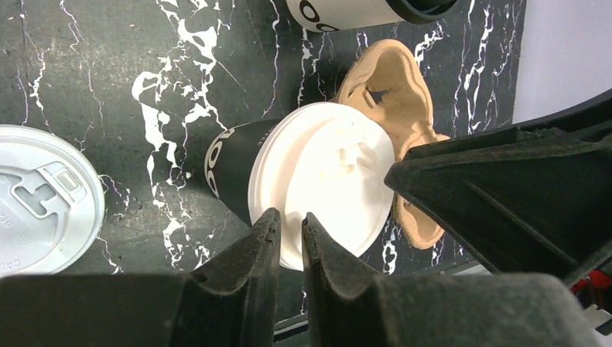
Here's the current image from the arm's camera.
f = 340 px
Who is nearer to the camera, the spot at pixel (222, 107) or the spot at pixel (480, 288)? The spot at pixel (480, 288).
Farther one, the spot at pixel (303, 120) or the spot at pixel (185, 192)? The spot at pixel (185, 192).
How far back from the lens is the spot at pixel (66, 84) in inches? About 7.5 inches.
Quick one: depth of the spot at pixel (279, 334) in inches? About 12.4 inches.
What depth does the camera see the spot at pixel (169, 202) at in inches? About 9.3 inches.
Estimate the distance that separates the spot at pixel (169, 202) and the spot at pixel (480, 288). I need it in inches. About 9.2 inches.
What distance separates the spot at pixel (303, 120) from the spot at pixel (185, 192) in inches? About 5.0 inches.
